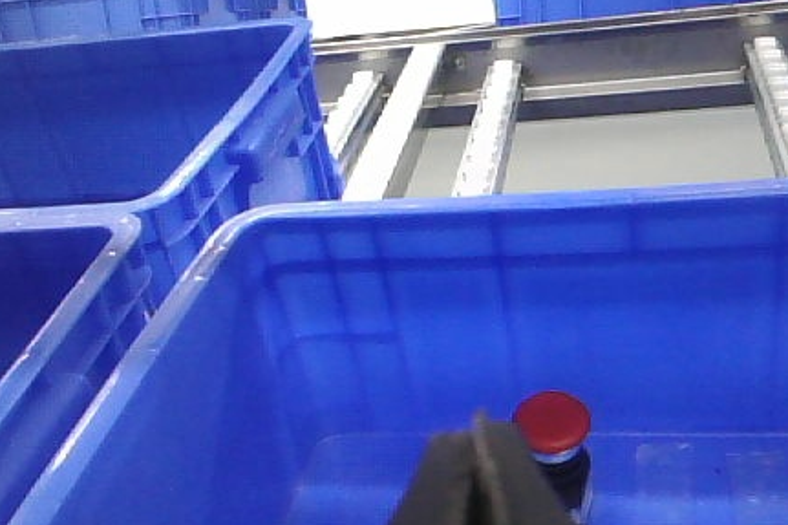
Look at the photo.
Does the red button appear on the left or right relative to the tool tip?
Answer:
Right.
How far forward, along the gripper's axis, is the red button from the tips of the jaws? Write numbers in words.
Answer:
Twenty-nine centimetres.
